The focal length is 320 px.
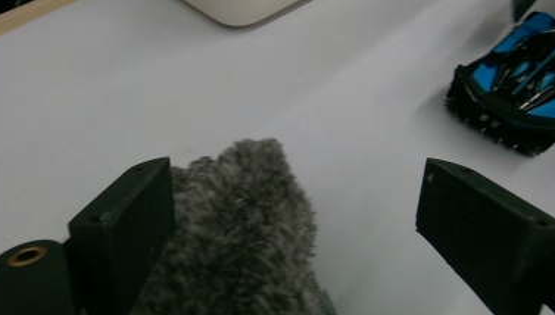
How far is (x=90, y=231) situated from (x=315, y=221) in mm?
133

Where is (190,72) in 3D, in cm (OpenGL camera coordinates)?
(-7.1, 6.9, -25.6)

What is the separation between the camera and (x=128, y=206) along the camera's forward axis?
6.8 centimetres

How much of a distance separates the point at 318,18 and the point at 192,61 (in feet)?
0.40

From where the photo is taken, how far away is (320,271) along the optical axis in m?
0.16

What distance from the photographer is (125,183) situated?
0.254 feet

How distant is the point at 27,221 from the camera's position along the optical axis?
0.18 meters

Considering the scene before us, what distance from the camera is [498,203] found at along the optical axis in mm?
75

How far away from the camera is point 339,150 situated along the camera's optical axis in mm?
206

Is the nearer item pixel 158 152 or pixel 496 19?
pixel 158 152

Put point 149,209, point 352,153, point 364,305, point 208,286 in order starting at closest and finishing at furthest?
point 149,209, point 208,286, point 364,305, point 352,153

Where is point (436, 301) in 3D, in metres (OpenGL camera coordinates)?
(0.075, -0.068, -0.153)

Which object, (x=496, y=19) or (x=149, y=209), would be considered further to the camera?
(x=496, y=19)

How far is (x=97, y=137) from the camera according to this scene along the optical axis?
0.721 ft

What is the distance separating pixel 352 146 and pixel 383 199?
0.04 m

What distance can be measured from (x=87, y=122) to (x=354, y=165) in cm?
19.1

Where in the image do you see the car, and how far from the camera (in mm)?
[524, 80], 203 mm

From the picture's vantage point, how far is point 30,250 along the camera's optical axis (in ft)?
0.19
